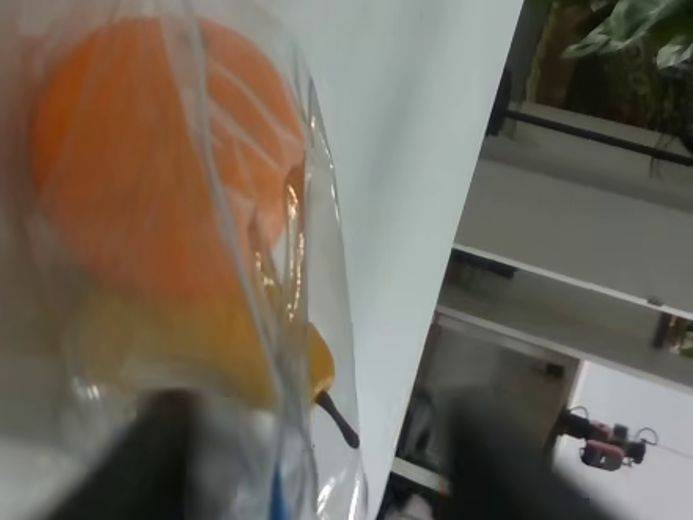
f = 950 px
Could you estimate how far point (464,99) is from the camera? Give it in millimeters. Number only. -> 764
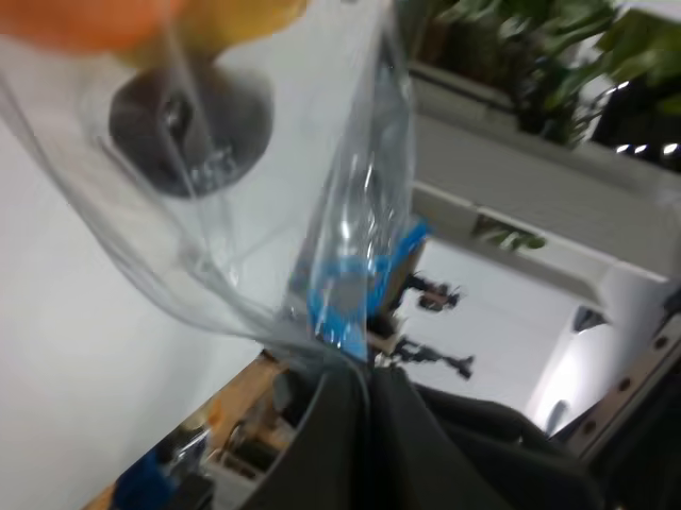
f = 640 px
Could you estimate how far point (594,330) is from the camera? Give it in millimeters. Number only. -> 4762
